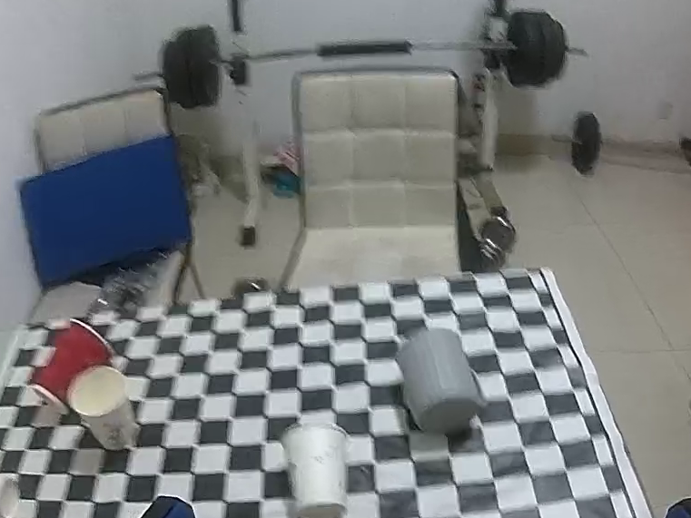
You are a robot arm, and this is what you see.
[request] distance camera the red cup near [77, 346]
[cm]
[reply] 67.9 cm, roughly.
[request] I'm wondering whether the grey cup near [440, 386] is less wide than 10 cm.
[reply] yep
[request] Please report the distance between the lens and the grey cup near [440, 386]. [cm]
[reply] It's 65.4 cm away.
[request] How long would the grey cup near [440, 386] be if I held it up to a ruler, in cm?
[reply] That's around 13.2 cm.
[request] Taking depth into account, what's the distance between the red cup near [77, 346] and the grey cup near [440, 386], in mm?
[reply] Around 510 mm, point to point.
